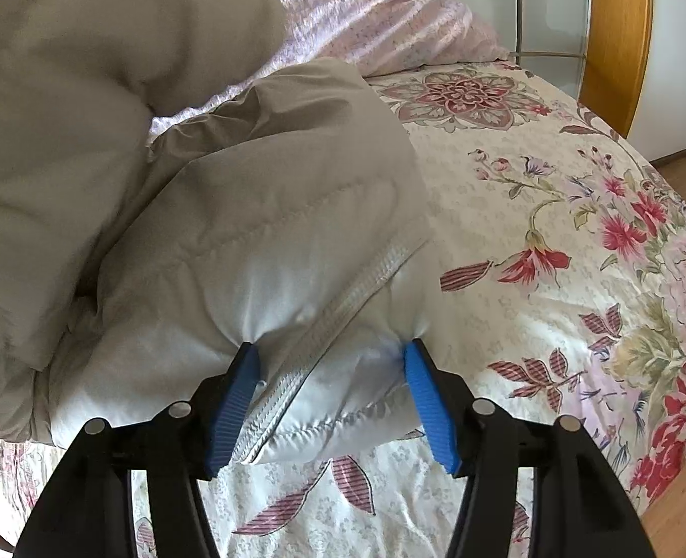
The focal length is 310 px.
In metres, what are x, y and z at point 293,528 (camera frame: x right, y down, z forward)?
(-0.023, 0.120, 0.113)

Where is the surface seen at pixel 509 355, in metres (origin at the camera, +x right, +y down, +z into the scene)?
(0.085, 0.040, 0.141)

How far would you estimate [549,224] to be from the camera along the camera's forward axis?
0.18 m

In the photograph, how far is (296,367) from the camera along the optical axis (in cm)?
11.3

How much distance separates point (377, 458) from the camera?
12.8cm

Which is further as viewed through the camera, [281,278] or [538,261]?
[538,261]

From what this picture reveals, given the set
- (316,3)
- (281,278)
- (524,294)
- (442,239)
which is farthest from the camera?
(316,3)

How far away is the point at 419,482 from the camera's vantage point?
119mm

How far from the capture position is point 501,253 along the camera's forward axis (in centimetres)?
17.2

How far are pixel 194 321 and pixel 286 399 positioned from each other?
0.05 m

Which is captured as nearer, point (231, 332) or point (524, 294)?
point (231, 332)

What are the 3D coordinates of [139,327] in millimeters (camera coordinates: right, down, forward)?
(-84, 21, 109)

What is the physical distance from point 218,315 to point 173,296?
2.1cm

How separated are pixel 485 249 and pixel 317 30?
31.5cm

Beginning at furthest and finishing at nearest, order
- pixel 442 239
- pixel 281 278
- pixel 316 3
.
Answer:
pixel 316 3, pixel 442 239, pixel 281 278

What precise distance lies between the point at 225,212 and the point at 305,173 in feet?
0.11

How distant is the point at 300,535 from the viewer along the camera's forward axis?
111mm

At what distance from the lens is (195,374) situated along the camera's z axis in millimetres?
112

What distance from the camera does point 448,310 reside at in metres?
0.16

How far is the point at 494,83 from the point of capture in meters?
0.29

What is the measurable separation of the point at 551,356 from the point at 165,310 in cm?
18.4

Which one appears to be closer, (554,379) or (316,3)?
(554,379)

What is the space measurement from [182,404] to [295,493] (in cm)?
8.6
